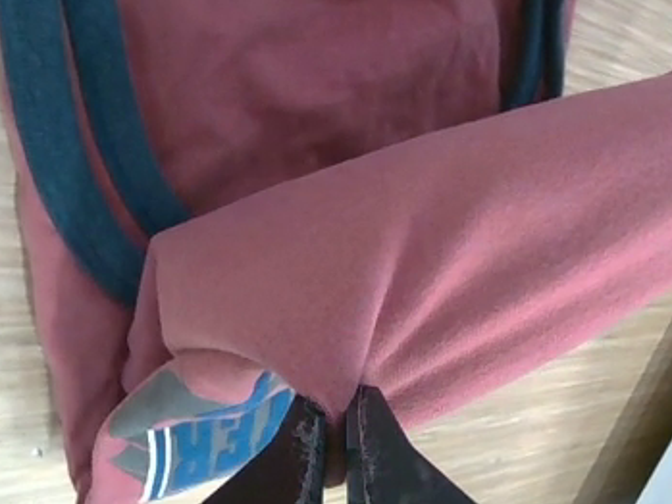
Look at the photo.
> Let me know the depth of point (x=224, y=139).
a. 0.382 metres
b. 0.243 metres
b. 0.243 metres
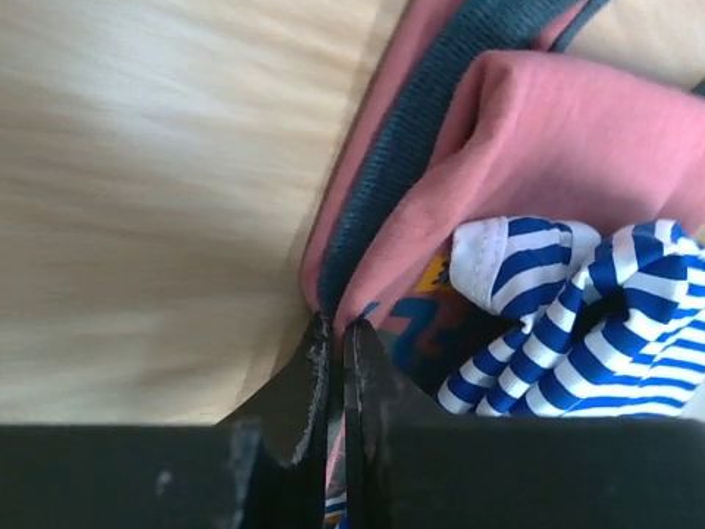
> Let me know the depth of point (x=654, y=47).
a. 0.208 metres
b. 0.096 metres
a. 0.208 metres
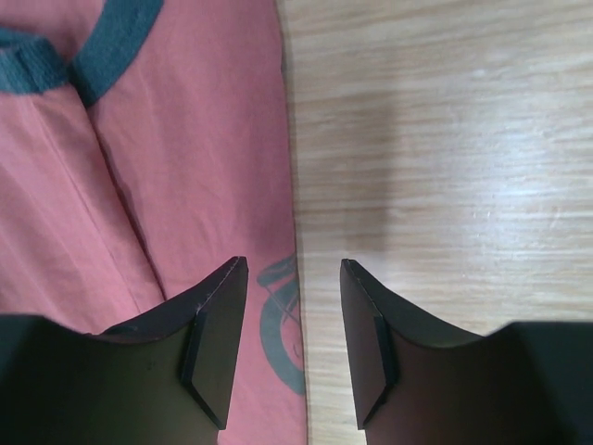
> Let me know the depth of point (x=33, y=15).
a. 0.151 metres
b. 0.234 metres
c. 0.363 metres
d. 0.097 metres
a. 0.151 metres
